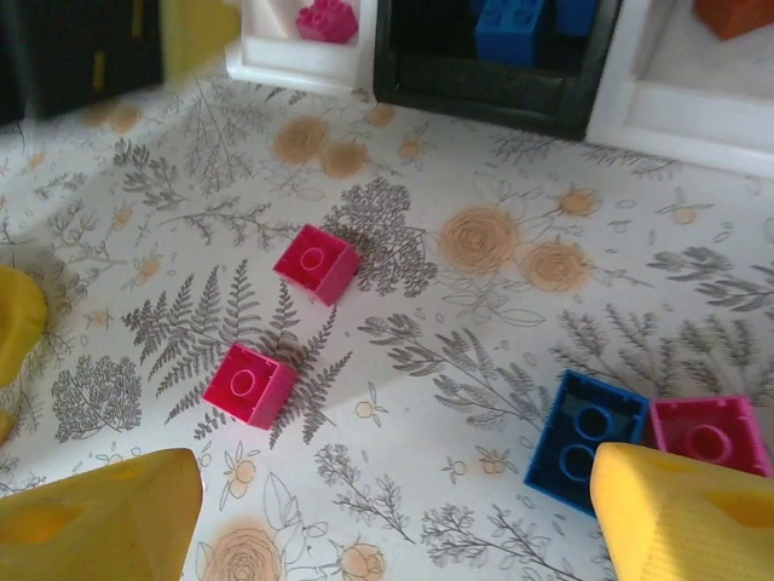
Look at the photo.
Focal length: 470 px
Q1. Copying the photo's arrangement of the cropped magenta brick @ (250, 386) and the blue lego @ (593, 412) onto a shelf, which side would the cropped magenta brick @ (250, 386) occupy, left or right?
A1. left

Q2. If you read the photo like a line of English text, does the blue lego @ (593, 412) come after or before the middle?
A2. after

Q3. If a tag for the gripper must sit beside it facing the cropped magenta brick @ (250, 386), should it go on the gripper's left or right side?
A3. left

